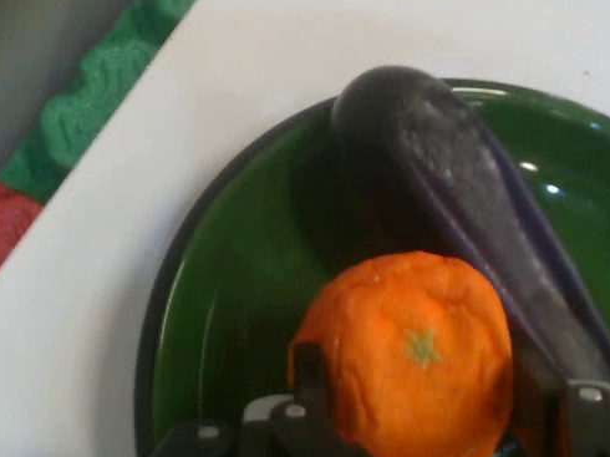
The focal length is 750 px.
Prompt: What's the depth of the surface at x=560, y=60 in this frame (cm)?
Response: about 33.1 cm

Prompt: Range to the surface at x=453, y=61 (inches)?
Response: about 12.6 in

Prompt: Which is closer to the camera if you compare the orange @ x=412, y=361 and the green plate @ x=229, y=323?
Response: the orange

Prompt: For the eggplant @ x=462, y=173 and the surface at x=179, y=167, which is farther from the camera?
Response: the surface at x=179, y=167

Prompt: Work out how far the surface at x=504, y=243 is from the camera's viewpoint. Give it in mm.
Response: about 229 mm

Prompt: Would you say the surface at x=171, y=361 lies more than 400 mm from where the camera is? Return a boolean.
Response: false

